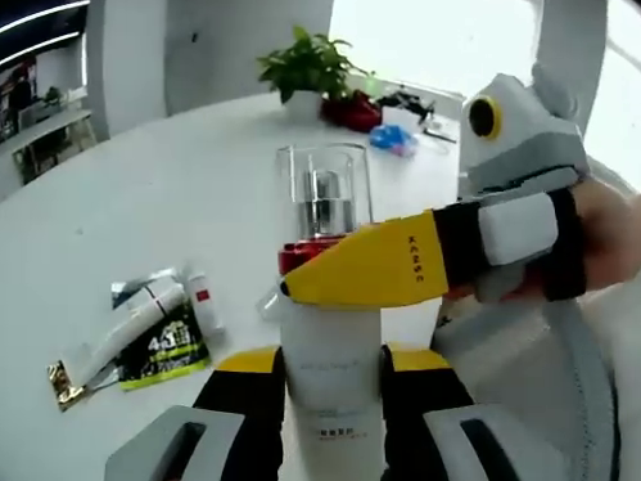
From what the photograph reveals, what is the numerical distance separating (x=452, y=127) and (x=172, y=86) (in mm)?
3039

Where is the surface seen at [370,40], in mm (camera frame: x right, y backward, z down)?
(410, -1768, -1635)

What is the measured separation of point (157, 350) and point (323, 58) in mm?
956

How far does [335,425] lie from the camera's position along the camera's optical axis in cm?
8.1

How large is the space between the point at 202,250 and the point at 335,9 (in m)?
2.381

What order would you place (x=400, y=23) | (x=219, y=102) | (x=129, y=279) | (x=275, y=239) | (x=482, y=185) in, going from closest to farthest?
(x=482, y=185), (x=129, y=279), (x=275, y=239), (x=400, y=23), (x=219, y=102)

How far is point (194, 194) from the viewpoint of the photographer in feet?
1.630

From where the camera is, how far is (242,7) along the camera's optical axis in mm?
1846

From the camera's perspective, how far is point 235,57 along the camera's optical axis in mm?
2200

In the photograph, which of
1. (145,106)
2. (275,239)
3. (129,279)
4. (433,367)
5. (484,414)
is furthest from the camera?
(145,106)

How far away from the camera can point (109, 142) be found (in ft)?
2.464

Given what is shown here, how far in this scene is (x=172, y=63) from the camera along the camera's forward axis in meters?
2.330

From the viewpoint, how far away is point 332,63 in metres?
0.807

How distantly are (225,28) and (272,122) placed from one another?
7.145 feet

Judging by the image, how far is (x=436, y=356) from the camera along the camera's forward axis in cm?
8.7

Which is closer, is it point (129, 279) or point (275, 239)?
point (129, 279)

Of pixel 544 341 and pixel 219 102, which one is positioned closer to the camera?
pixel 544 341

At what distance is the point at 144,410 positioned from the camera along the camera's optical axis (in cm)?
18.9

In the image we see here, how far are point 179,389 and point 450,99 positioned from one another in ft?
7.473

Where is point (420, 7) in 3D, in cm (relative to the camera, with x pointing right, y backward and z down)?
(78.5, -143.0, -181.7)

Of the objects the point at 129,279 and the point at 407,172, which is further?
the point at 407,172

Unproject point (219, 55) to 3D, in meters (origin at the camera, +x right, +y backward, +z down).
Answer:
(-1.074, -2.222, -1.916)

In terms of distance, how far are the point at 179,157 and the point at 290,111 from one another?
45.7 cm
